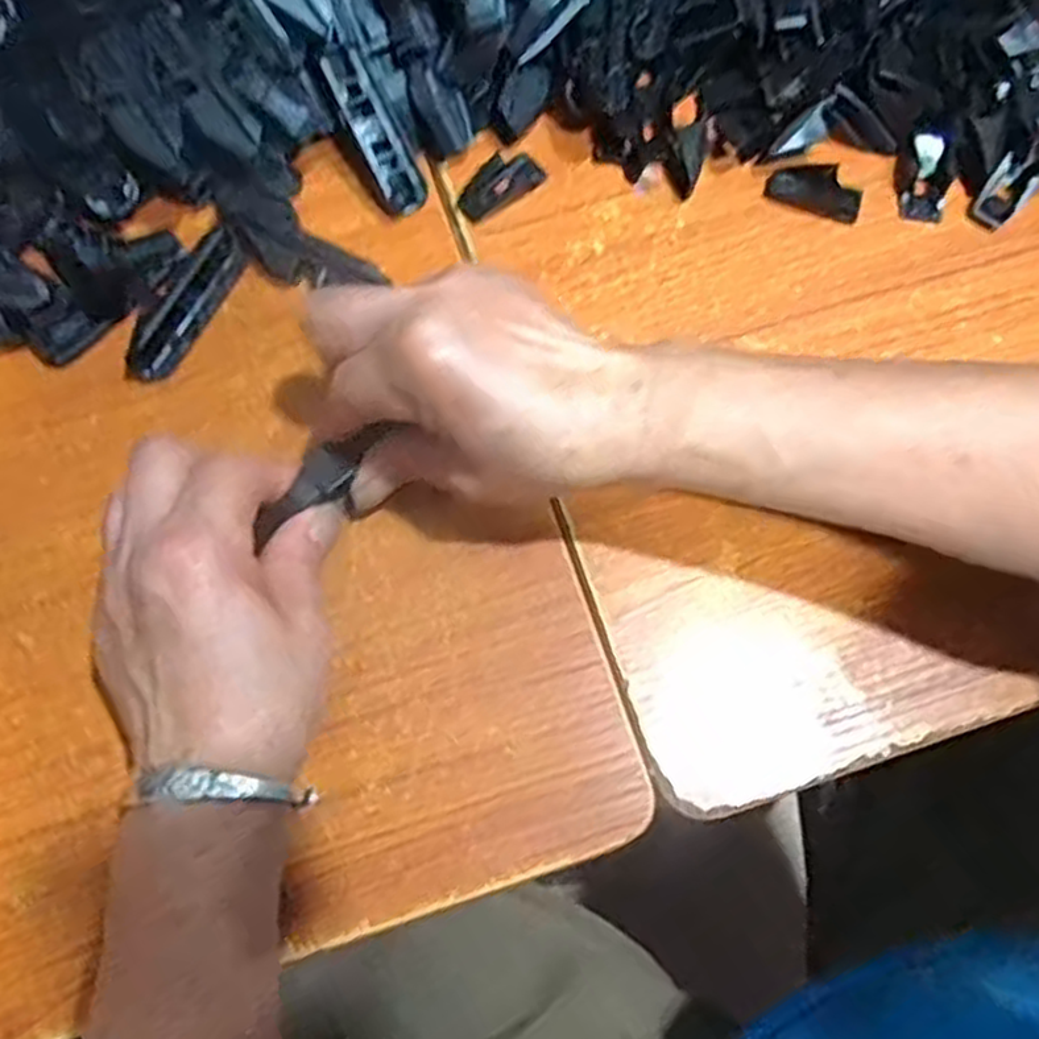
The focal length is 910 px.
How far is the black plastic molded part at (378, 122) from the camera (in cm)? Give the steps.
Edge pixels: (327, 45), (412, 214)
Physical size ~ 8.3 cm
Apparent size = sqrt((412 - 327)**2 + (214 - 45)**2) = 189 px
Depth = focal length * physical size / apparent size = 910 * 8.3 / 189 = 40.0 cm
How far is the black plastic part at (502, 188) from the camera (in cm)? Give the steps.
Edge pixels: (462, 214), (532, 158)
Physical size ~ 4.0 cm
Apparent size = sqrt((532 - 462)**2 + (214 - 158)**2) = 90 px
Depth = focal length * physical size / apparent size = 910 * 4.0 / 90 = 40.4 cm
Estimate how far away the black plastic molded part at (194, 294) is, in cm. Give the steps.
Edge pixels: (233, 236), (131, 379)
Physical size ~ 7.5 cm
Apparent size = sqrt((233 - 131)**2 + (379 - 236)**2) = 176 px
Depth = focal length * physical size / apparent size = 910 * 7.5 / 176 = 38.8 cm
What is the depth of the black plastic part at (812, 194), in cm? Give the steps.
Edge pixels: (766, 179), (861, 205)
Physical size ~ 4.4 cm
Apparent size = sqrt((861 - 766)**2 + (205 - 179)**2) = 98 px
Depth = focal length * physical size / apparent size = 910 * 4.4 / 98 = 40.9 cm
